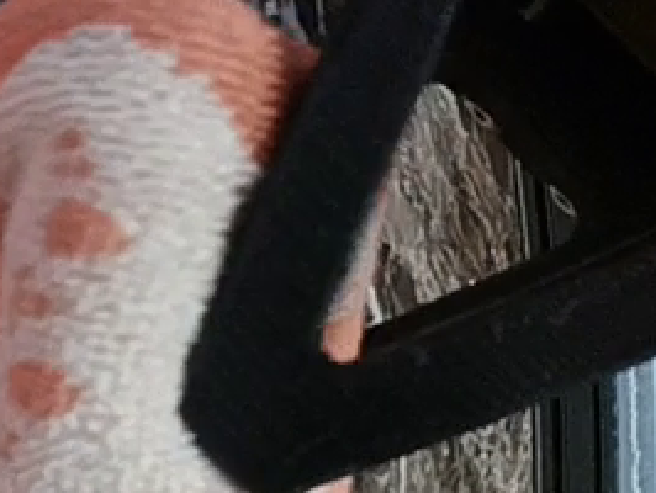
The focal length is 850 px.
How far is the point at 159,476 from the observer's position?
2.96 inches

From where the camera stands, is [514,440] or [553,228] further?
[553,228]

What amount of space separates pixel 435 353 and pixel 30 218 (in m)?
0.039

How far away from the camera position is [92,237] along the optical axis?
73mm

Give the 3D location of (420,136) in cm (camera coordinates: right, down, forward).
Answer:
(2.2, -2.5, 19.3)

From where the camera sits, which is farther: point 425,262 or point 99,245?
point 425,262

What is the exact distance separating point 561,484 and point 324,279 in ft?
0.596

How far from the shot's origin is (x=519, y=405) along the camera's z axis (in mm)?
74

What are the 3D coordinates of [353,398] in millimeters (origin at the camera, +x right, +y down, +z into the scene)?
(3, 14, 76)

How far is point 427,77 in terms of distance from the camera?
0.073 meters

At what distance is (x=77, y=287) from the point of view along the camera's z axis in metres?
0.073

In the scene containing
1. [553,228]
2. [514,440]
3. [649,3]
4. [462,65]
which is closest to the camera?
[649,3]

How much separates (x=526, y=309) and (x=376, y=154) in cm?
1.9

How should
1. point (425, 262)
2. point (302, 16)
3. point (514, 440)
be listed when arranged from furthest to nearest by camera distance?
point (514, 440) > point (425, 262) > point (302, 16)

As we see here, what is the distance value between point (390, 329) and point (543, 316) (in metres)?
0.014

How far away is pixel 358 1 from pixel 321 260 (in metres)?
0.023

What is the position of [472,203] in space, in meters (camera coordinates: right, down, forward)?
(0.036, -0.010, 0.207)

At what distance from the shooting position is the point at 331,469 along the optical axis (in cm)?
7.7

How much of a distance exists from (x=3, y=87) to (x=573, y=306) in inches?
2.27

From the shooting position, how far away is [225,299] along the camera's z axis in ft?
0.250

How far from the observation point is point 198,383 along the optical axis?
7.7cm

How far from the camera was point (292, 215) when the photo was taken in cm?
7.6

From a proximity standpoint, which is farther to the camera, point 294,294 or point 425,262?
point 425,262
